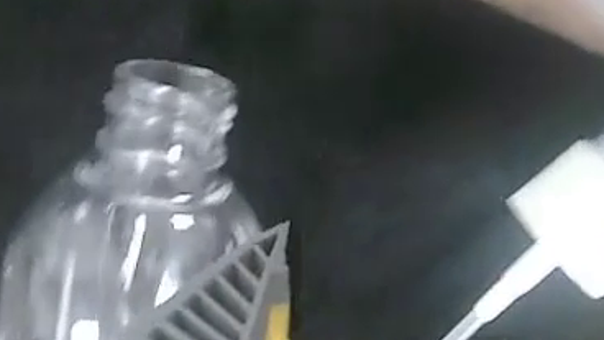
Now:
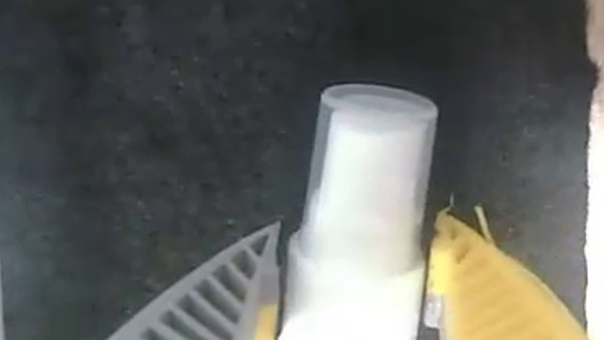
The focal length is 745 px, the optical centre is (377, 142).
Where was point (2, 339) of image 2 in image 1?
out of view
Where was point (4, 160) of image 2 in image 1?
hidden
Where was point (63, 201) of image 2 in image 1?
out of view
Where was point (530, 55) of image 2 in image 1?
out of view
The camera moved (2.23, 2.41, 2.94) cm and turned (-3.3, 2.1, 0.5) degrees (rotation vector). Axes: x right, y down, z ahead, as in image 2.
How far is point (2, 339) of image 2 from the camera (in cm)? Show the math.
Match in image 1: out of view, so can't triangulate
Estimated depth ≈ 14.3 cm
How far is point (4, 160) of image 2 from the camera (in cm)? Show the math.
Match in image 1: hidden, so can't triangulate
Estimated depth ≈ 13.2 cm
